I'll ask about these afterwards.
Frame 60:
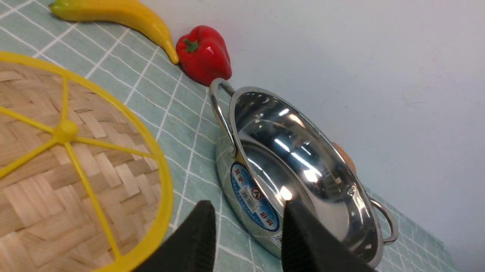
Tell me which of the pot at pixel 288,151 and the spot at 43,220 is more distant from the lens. the pot at pixel 288,151
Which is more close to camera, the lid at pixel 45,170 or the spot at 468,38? the lid at pixel 45,170
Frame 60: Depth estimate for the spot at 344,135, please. 25.9 inches
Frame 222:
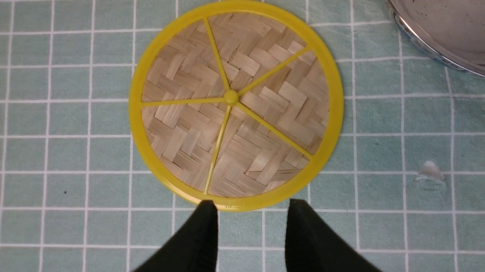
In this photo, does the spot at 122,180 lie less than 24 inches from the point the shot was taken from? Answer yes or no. yes
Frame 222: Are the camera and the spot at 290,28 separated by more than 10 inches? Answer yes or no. yes
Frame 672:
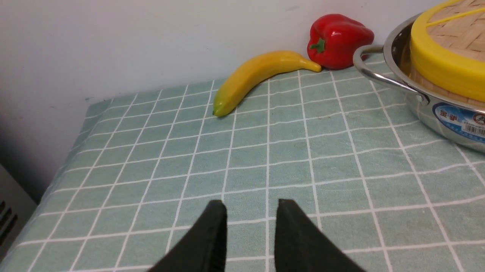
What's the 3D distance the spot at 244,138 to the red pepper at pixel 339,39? 7.7 inches
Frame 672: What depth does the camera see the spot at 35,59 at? 23.1 inches
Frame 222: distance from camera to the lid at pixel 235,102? 12.8 inches
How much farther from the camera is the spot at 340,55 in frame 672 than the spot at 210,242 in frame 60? 15.5 inches
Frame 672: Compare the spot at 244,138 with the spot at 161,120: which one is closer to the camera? the spot at 244,138
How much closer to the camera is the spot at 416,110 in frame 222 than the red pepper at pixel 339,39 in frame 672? 5.0 inches
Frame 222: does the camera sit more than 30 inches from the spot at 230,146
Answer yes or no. no
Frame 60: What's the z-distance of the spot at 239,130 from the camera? 18.8 inches
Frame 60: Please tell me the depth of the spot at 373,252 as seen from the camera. 16.6 inches
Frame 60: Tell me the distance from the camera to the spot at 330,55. 22.2 inches
